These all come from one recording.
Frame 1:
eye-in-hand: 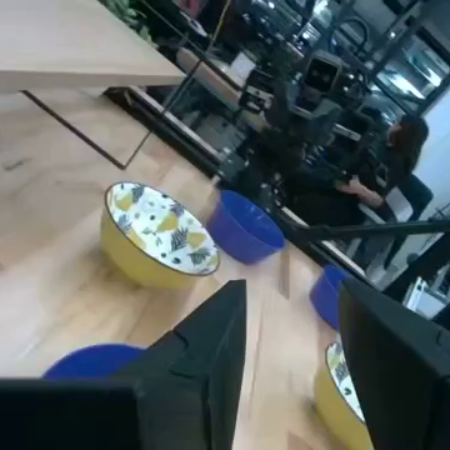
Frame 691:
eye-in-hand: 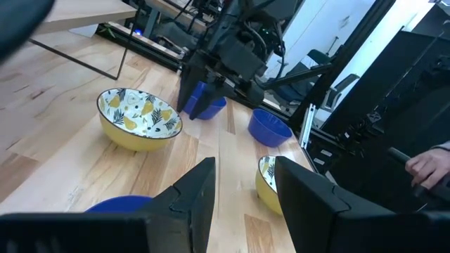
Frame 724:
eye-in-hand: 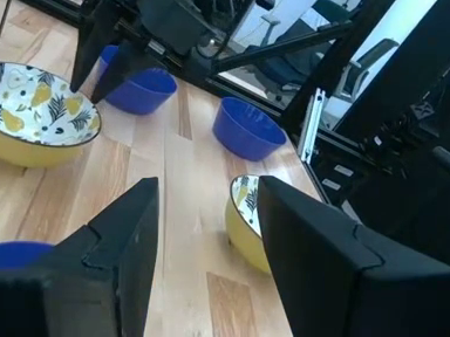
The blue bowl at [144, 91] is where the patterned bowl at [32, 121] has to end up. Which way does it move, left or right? right
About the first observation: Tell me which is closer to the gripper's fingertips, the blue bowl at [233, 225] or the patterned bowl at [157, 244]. the patterned bowl
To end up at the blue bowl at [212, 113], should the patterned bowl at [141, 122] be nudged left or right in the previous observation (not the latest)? right
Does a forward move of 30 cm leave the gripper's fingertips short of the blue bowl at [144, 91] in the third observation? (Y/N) Y
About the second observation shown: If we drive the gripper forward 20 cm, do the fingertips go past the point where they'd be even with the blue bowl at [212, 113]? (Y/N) N
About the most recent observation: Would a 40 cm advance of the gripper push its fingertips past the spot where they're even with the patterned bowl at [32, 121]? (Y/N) Y
